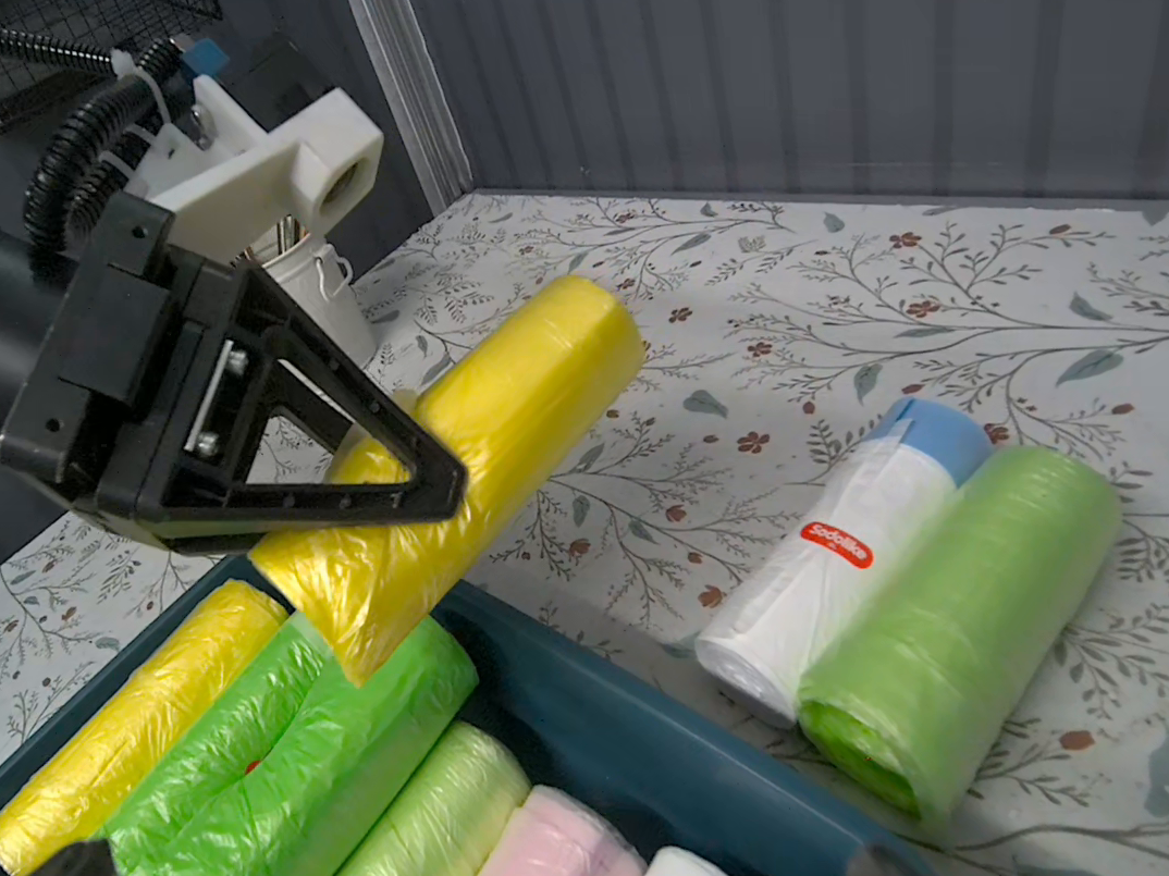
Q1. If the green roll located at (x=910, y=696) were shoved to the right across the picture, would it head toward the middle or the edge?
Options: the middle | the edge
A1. the edge

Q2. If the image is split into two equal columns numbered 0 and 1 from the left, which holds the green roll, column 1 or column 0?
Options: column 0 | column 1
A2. column 1

